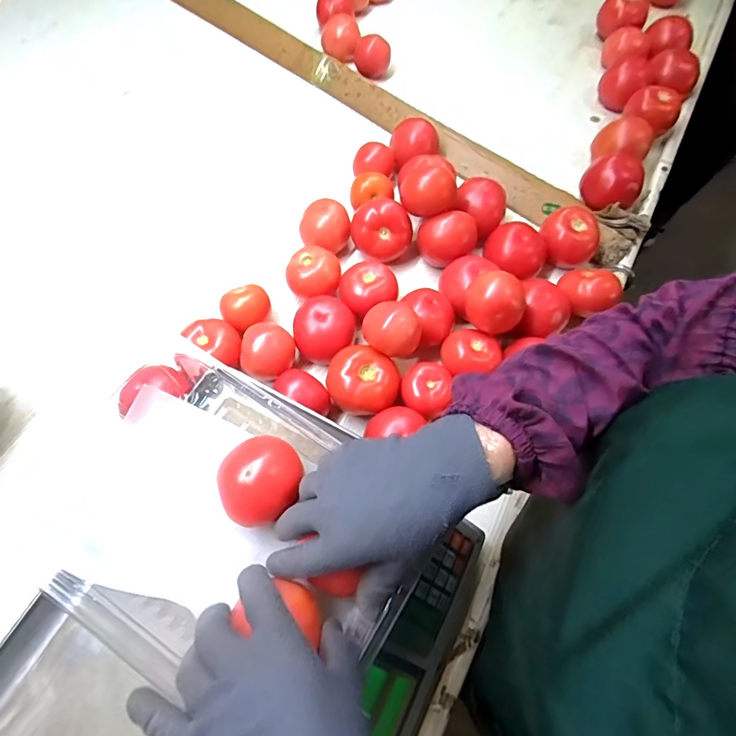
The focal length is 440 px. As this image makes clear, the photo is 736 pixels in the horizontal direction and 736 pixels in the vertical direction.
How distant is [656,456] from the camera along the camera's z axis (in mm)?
227

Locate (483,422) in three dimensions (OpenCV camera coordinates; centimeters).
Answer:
(7.2, 3.4, 27.9)

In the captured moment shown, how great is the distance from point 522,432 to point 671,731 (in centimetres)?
14.7

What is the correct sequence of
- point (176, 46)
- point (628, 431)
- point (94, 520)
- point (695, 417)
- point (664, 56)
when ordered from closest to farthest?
point (695, 417) → point (628, 431) → point (94, 520) → point (664, 56) → point (176, 46)

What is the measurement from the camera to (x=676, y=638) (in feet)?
0.539

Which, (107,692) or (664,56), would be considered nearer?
(107,692)

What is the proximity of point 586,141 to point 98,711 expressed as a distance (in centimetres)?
98.0

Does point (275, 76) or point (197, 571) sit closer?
point (197, 571)

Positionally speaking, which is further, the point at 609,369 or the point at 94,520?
the point at 94,520

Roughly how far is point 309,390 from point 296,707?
0.302 metres

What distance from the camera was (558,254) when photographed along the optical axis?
60.3 cm

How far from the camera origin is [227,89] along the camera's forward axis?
0.789 m

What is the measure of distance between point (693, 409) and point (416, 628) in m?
0.294

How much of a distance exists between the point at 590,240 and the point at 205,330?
501 millimetres

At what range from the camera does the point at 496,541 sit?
0.469 meters

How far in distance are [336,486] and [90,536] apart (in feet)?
0.782

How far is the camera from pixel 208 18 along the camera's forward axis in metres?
0.842

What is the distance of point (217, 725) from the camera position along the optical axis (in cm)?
22.7

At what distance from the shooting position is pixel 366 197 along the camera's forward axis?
24.06 inches

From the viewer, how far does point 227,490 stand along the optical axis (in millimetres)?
327

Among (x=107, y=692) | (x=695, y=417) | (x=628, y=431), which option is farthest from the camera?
(x=107, y=692)

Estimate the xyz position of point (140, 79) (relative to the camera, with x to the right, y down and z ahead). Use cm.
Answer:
(-38.2, -48.3, 74.4)

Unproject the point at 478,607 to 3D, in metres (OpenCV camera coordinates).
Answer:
(0.109, 0.239, 0.442)
